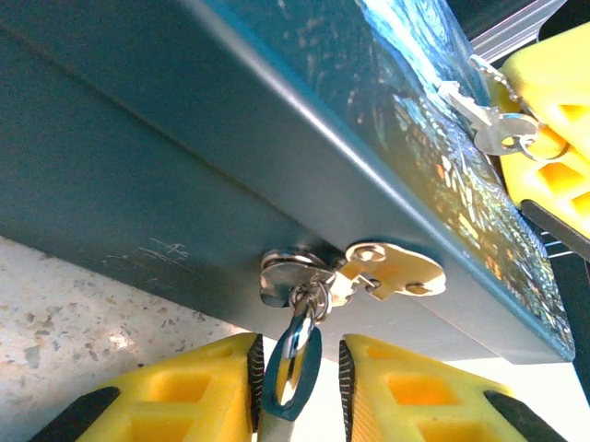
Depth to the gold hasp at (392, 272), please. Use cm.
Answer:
approximately 6.1 cm
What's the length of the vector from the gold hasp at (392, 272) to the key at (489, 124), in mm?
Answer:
approximately 53 mm
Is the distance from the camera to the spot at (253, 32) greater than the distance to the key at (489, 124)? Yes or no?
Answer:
no
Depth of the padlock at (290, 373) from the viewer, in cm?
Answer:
approximately 7.2 cm
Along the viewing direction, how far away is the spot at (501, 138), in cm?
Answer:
approximately 9.1 cm
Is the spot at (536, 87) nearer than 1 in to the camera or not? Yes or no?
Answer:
no
